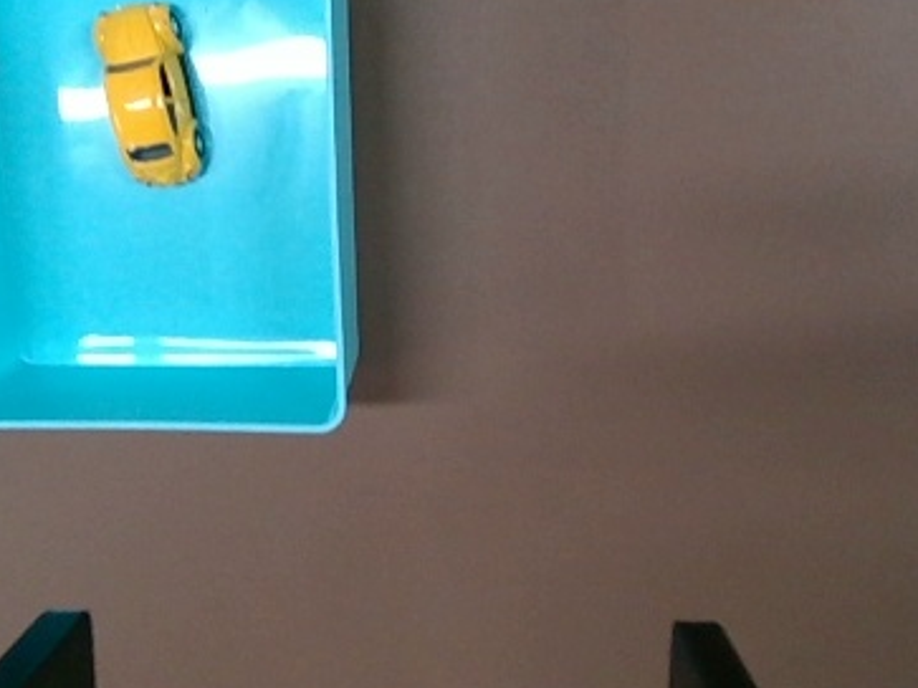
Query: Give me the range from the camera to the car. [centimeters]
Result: 55.9 cm.
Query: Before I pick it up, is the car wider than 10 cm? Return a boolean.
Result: False
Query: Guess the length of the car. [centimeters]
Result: 10.3 cm.
